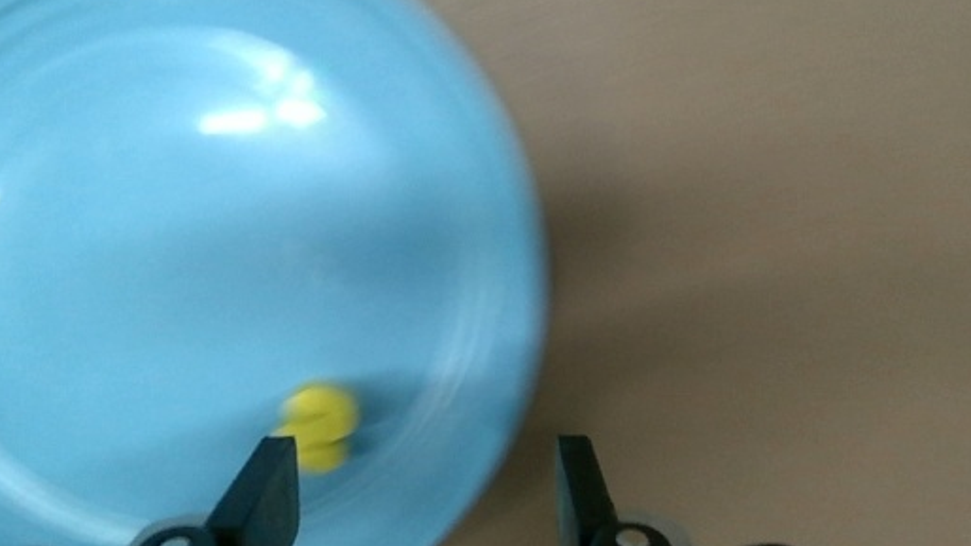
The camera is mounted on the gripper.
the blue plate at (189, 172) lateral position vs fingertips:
left by 2.7 inches
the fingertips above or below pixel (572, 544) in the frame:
above
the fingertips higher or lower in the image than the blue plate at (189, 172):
lower
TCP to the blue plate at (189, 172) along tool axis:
1.7 inches
